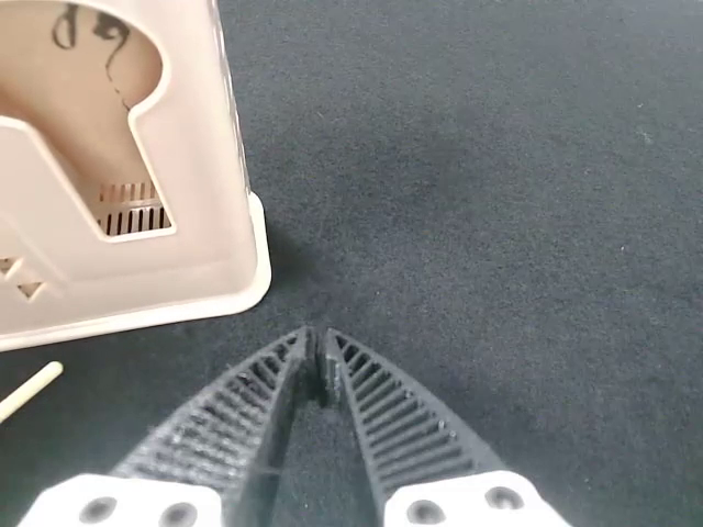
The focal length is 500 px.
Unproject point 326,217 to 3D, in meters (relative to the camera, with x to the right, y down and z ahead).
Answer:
(-0.009, -0.019, 0.238)

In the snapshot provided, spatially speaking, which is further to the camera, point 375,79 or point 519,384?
point 375,79

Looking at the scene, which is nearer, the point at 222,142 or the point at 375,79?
the point at 222,142

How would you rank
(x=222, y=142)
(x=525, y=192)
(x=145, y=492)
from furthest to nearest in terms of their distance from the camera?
(x=525, y=192) > (x=222, y=142) > (x=145, y=492)

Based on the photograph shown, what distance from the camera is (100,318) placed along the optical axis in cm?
20.2

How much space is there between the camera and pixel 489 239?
231 millimetres

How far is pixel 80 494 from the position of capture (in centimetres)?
7.8

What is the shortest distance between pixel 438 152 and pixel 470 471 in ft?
0.660

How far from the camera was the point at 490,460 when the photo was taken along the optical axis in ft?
0.295

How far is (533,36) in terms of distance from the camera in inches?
12.64

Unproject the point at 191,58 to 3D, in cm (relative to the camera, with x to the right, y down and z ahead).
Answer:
(-3.7, -4.8, 12.2)

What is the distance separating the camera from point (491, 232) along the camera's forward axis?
0.234m

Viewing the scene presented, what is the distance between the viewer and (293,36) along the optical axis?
32.0cm

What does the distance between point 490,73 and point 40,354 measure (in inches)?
10.82

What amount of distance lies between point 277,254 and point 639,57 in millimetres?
264

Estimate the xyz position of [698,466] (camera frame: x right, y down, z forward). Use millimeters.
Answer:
(126, 75, 178)

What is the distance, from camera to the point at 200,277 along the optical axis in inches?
7.72

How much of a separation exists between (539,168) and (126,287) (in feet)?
0.665

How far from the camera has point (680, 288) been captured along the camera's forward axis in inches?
8.58

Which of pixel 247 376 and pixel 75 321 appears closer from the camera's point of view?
pixel 247 376

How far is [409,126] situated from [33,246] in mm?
189

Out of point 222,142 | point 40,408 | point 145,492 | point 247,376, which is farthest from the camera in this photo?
point 40,408

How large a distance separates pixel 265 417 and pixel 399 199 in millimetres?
162
